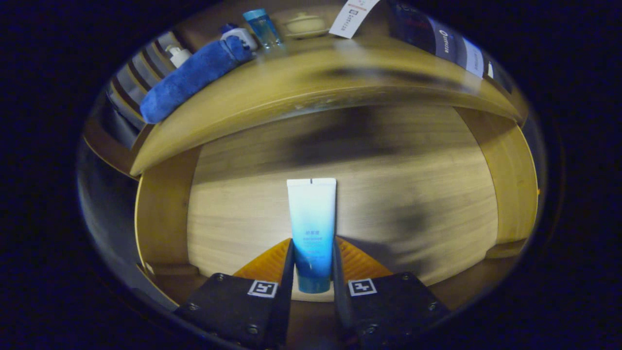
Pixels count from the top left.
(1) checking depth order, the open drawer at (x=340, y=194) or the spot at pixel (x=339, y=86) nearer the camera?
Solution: spot at pixel (x=339, y=86)
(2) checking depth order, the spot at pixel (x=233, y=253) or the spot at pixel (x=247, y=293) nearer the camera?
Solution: spot at pixel (x=247, y=293)
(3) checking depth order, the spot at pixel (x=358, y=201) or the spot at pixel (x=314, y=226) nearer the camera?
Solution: spot at pixel (x=314, y=226)
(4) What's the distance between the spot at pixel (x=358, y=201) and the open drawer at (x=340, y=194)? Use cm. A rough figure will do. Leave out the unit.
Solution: 2
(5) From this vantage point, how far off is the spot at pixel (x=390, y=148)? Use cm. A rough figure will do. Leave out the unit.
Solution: 18
